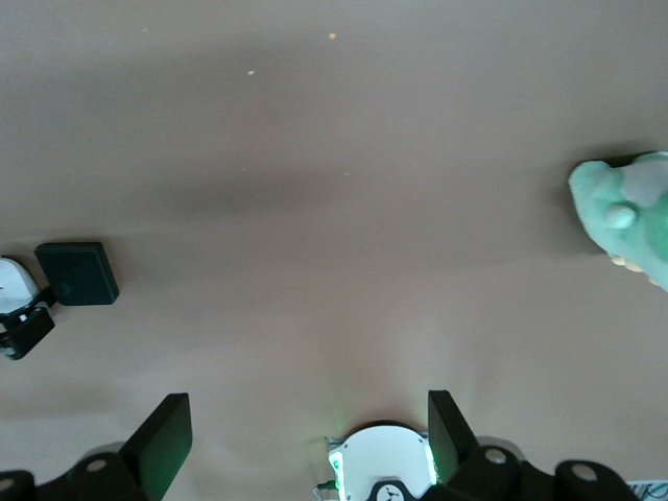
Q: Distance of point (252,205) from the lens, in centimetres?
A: 45.3 cm
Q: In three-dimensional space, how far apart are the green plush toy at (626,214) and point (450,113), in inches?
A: 7.3 in
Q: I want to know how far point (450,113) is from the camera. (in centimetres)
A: 40.3 cm
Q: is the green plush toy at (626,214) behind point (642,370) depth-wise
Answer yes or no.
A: No
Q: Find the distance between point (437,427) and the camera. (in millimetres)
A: 136 mm
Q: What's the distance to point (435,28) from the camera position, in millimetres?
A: 364 mm
